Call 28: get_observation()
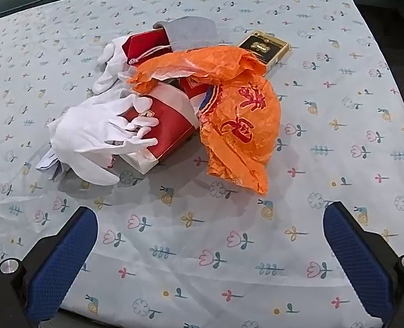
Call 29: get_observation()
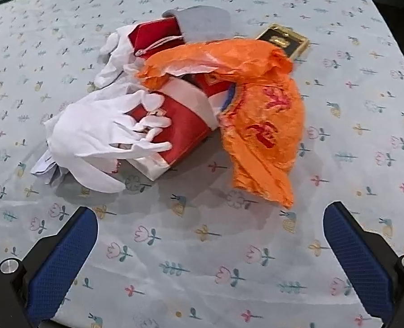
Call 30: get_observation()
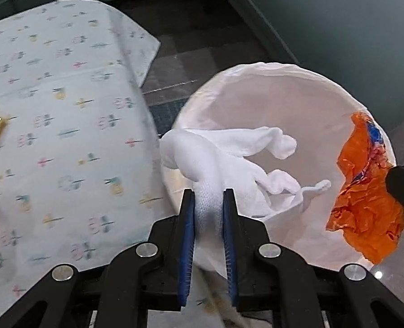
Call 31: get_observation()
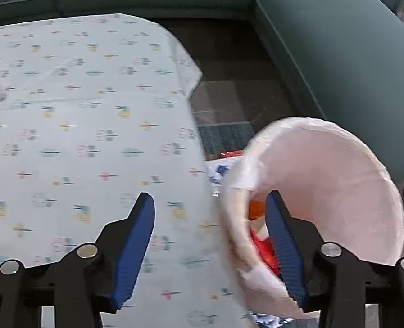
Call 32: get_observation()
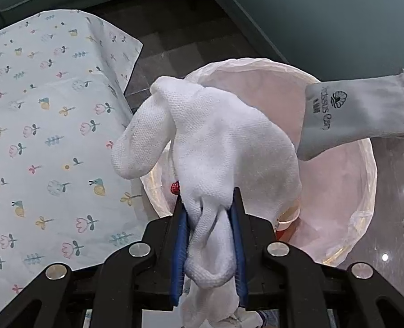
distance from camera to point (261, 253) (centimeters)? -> The image puts point (261, 253) at a depth of 8.2 centimetres.
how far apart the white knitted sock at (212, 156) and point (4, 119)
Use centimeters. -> The real-world distance between the white knitted sock at (212, 156) and point (4, 119) is approximately 31.7 centimetres.
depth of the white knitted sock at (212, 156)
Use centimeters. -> The range from the camera to the white knitted sock at (212, 156) is 11.0 centimetres.
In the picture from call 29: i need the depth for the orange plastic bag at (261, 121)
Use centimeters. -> From where the picture was taken, the orange plastic bag at (261, 121) is about 21.1 centimetres away.
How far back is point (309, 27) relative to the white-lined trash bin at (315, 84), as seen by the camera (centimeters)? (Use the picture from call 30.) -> From the camera, point (309, 27) is more distant than the white-lined trash bin at (315, 84) by 20.1 centimetres.
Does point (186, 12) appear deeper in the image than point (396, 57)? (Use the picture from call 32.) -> yes
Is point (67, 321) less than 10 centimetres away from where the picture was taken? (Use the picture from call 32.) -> yes
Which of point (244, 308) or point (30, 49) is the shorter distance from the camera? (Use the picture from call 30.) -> Checking point (244, 308) against point (30, 49), the one with less depth is point (244, 308).
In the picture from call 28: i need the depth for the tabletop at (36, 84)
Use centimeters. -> The camera is separated from the tabletop at (36, 84) by 38.4 centimetres.
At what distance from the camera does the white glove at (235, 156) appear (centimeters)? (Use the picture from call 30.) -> The distance from the camera to the white glove at (235, 156) is 14.4 centimetres.
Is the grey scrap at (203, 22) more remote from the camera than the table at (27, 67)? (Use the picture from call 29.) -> no
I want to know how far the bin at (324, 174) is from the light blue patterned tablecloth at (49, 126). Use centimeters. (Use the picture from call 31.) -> The distance separating the bin at (324, 174) and the light blue patterned tablecloth at (49, 126) is roughly 40.0 centimetres.
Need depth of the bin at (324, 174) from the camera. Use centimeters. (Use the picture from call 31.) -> The estimated depth of the bin at (324, 174) from the camera is 41.5 centimetres.
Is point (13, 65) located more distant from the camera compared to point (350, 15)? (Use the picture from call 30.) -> no
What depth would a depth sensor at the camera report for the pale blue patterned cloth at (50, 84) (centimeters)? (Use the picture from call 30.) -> The estimated depth of the pale blue patterned cloth at (50, 84) from the camera is 28.9 centimetres.
